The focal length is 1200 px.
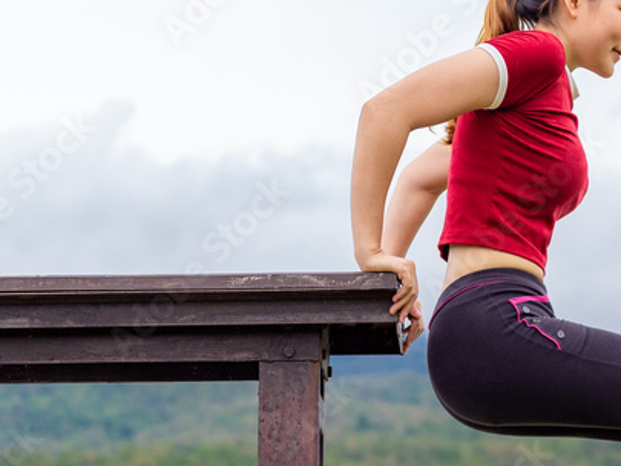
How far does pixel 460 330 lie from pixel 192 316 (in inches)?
62.8

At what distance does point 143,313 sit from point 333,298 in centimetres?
73

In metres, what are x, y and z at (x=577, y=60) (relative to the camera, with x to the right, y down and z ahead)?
(0.76, -0.49, 3.44)

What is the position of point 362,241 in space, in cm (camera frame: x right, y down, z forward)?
(15, 2, 338)

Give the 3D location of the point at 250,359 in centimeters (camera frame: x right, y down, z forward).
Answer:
(-22, 47, 446)

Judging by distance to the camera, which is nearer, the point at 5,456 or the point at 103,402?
the point at 5,456

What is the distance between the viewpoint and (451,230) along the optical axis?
321 cm

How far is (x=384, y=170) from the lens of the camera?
10.2 ft

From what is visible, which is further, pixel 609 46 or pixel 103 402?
pixel 103 402

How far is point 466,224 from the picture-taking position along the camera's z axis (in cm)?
317

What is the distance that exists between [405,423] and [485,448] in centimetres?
676

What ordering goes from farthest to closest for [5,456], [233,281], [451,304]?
[5,456]
[233,281]
[451,304]

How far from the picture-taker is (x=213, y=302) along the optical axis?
14.4ft

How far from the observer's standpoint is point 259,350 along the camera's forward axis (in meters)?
4.44

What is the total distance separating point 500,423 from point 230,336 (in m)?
1.60

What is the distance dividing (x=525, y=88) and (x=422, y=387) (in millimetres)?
71970

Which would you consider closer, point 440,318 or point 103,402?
point 440,318

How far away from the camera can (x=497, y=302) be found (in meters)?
3.03

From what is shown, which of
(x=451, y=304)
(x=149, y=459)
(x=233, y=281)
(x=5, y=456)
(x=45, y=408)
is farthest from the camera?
(x=45, y=408)

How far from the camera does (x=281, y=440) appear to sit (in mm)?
4330

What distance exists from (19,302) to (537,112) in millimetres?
2237

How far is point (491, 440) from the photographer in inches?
2250

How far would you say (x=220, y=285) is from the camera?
4.33m
